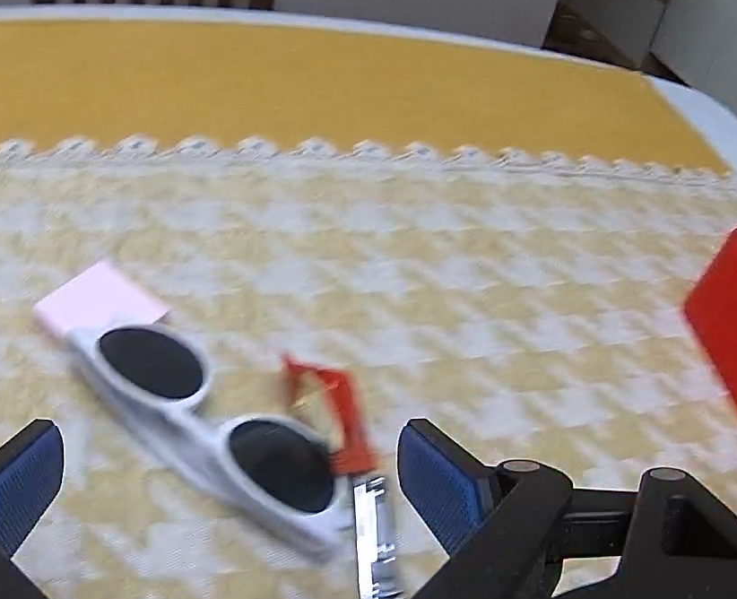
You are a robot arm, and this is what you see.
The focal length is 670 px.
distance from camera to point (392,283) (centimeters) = 33.1
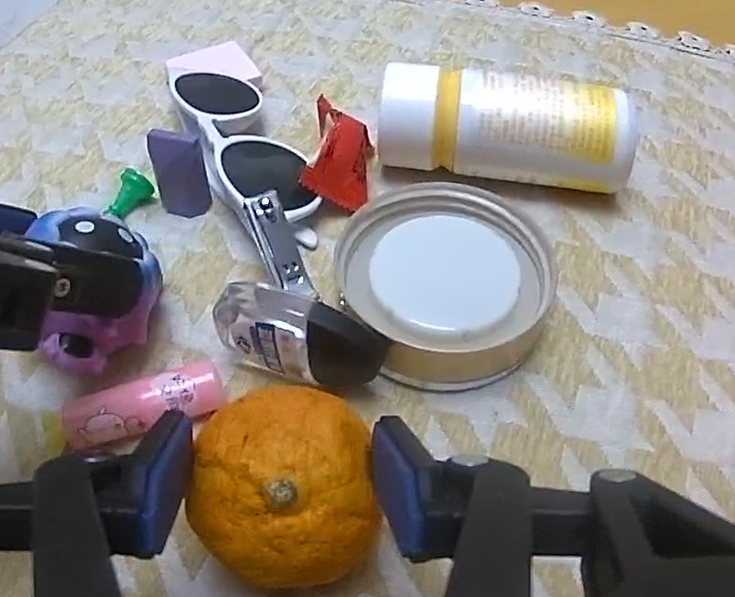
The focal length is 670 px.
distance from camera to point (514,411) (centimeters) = 22.2
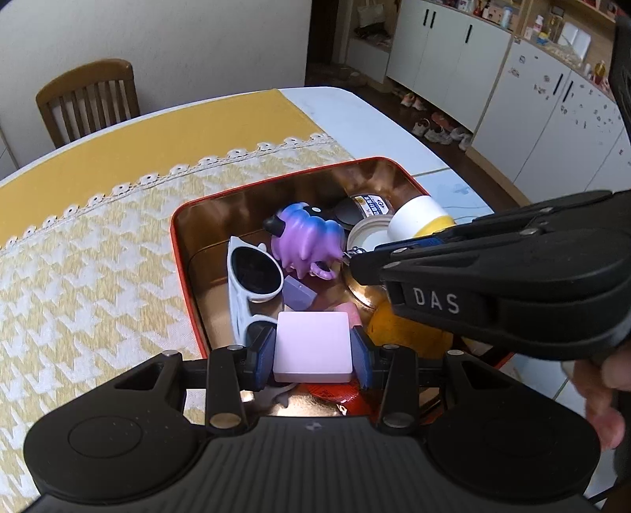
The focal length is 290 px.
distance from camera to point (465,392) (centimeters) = 6.6
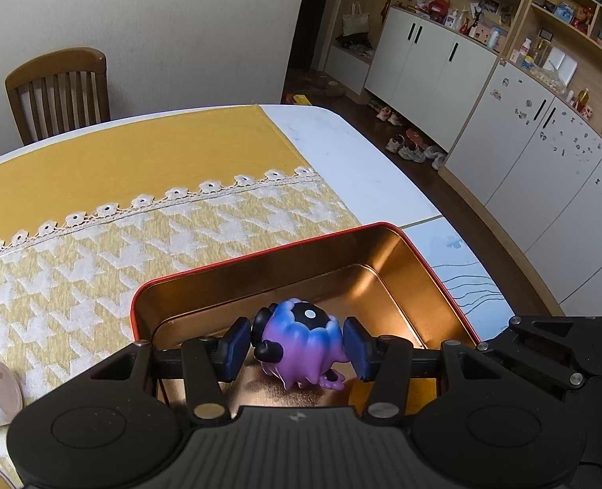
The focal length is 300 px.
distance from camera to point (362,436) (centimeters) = 5.0
